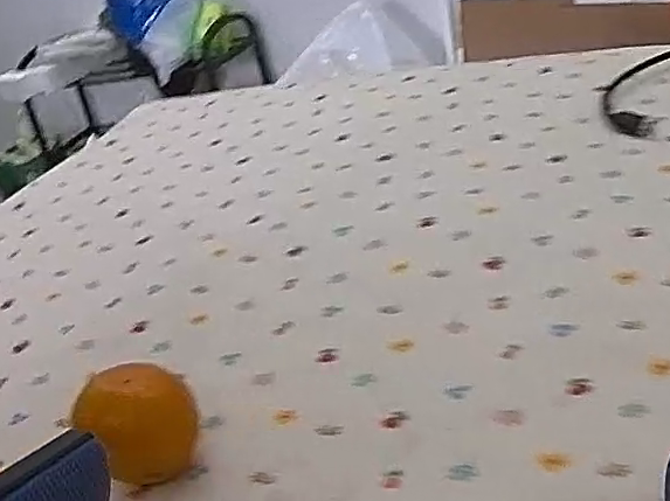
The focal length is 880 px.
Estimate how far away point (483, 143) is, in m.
0.427
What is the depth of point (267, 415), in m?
0.276
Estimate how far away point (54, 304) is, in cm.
37.6
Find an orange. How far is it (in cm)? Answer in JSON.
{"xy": [139, 410], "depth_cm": 24.4}
